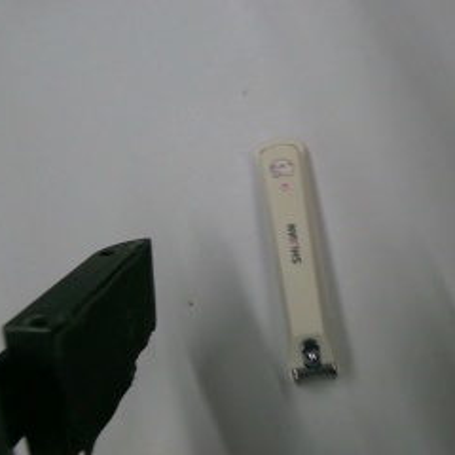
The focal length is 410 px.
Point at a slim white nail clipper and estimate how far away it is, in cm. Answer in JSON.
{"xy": [285, 169], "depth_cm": 12.4}
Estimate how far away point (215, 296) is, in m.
0.119
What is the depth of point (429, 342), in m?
0.113
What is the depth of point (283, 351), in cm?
11.3
